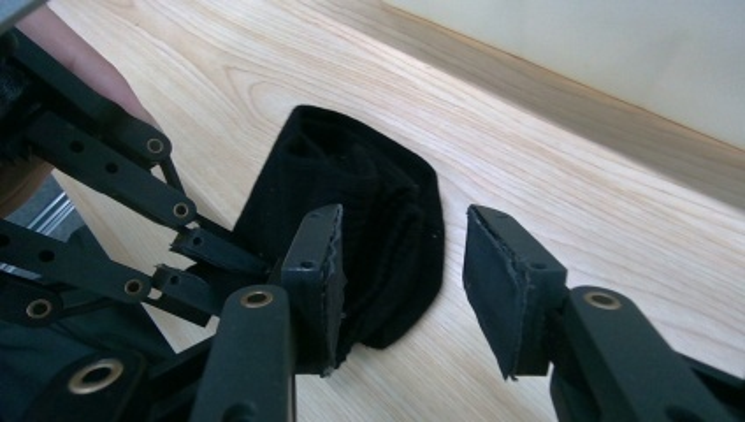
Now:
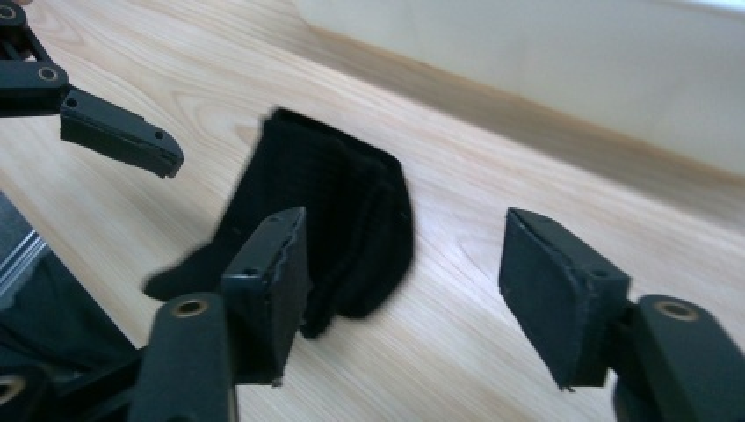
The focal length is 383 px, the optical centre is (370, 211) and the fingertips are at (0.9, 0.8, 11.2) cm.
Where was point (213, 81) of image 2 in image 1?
[270, 58]
